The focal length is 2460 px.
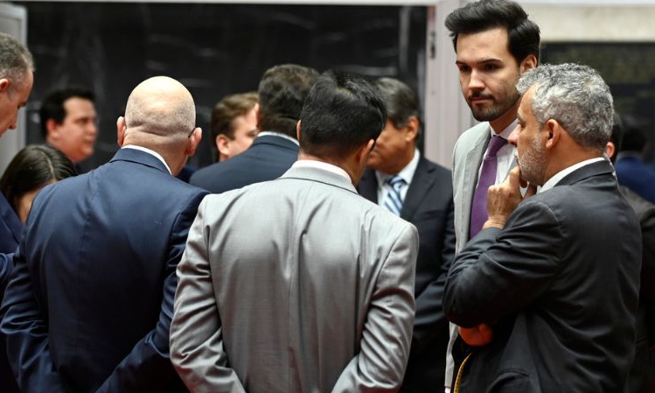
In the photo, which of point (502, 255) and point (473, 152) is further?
point (473, 152)

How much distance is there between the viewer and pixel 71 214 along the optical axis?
19.7ft

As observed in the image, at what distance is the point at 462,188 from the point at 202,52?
23.9 feet

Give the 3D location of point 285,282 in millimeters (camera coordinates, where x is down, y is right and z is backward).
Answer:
(191, -94, -5489)

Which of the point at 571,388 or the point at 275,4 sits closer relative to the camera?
the point at 571,388

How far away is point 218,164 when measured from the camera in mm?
8508

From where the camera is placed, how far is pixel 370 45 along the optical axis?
1389 centimetres

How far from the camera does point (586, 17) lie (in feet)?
40.5

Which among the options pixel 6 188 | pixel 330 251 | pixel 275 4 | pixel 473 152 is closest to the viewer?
pixel 330 251

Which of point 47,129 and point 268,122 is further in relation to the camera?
point 47,129

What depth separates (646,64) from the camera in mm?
12339

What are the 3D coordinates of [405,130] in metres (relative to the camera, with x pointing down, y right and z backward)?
(-0.24, 0.29, -9.02)

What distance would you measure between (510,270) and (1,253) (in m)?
2.09

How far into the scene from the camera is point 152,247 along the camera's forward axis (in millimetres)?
5930

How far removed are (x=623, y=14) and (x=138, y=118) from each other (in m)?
6.39

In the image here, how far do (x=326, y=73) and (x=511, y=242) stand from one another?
2.55 ft

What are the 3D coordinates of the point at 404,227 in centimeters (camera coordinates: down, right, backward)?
(7, 17, -551)

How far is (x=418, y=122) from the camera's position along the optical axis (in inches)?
358

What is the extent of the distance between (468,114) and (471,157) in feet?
18.0

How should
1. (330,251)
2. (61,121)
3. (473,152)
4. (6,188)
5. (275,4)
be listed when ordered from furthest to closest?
1. (275,4)
2. (61,121)
3. (6,188)
4. (473,152)
5. (330,251)

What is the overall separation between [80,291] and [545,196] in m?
1.19

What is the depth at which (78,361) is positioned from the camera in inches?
237

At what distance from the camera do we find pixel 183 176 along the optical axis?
439 inches
